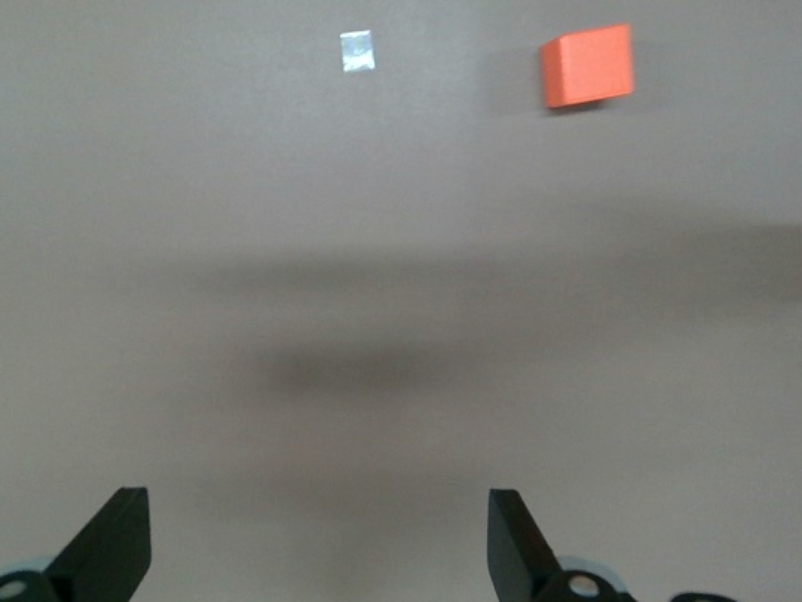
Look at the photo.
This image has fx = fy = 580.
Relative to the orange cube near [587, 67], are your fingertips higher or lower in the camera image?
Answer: In the camera image, the fingertips appear lower than the orange cube near [587, 67].
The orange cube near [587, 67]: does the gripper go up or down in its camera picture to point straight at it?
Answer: That's a move up.
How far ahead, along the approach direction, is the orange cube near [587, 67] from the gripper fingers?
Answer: Roughly 272 mm ahead of the tips.
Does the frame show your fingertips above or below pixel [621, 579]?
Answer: In the frame, the fingertips are above pixel [621, 579].
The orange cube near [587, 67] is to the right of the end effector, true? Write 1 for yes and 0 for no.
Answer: 1
